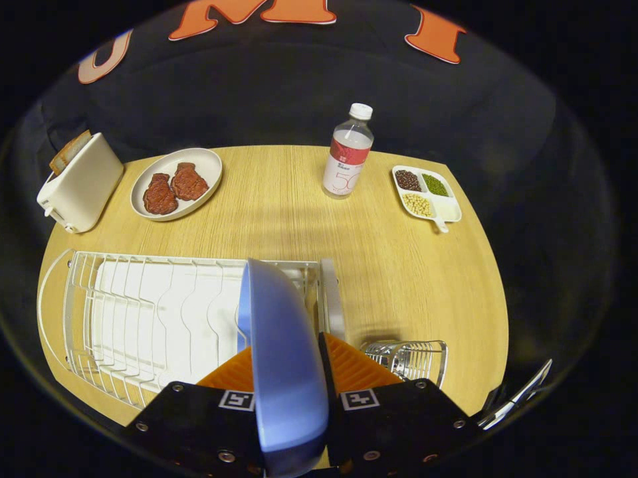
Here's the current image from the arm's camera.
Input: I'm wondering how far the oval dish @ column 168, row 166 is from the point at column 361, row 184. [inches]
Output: 15.4 inches.
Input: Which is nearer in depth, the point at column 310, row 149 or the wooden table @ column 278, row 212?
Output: The wooden table @ column 278, row 212.
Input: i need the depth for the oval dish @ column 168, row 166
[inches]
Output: 13.6 inches.
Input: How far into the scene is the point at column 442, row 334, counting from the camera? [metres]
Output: 0.271 metres.
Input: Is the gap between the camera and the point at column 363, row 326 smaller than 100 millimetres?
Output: No.
